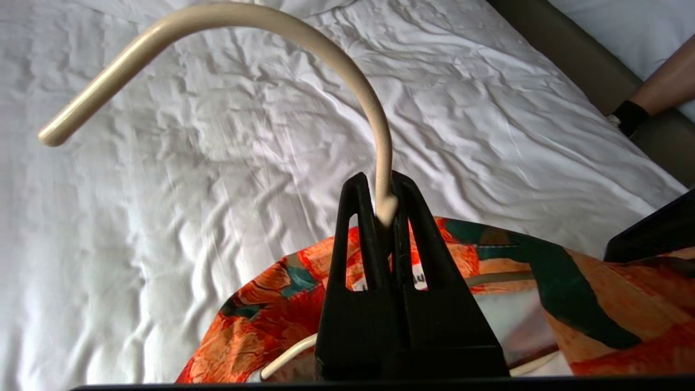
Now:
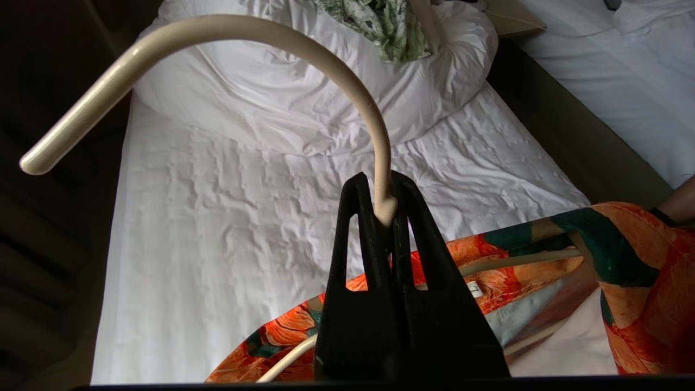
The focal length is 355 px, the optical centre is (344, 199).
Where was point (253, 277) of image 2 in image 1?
[108, 174]
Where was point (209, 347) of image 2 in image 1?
[26, 271]
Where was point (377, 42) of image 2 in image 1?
out of view
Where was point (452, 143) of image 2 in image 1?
[392, 9]
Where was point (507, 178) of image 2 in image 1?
[462, 45]
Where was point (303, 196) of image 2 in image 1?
[190, 74]
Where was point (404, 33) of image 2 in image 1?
out of view
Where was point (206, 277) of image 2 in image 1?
[34, 178]
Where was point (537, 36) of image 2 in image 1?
out of view
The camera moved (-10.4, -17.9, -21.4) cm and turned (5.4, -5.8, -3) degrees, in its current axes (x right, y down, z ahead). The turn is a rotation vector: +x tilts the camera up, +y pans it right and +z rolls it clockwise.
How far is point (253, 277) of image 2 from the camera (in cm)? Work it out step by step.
Same point in image 1: (108, 174)
Lens distortion: small
With the camera's turn undone = (108, 174) rotated by (-5.4, 5.8, 3) degrees = (158, 197)
Parallax in x = 158 - 253 = -95 px
Pixels from centre = 158 - 344 = -186 px
Depth = (focal length × move right - pixels from centre × move ahead) / parallax = (355 × (-10.4) - (-186) × (-21.4)) / (-95) = (-3692 - 3980.4) / (-95) = -7672.4 / (-95) = 80.8 cm
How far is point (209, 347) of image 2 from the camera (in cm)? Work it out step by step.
Same point in image 1: (26, 271)
Lens distortion: small
With the camera's turn undone = (26, 271) rotated by (-5.4, 5.8, 3) degrees = (76, 284)
Parallax in x = 76 - 209 = -133 px
Pixels from centre = 76 - 344 = -268 px
Depth = (focal length × move right - pixels from centre × move ahead) / parallax = (355 × (-10.4) - (-268) × (-21.4)) / (-133) = (-3692 - 5735.2) / (-133) = -9427.2 / (-133) = 70.9 cm
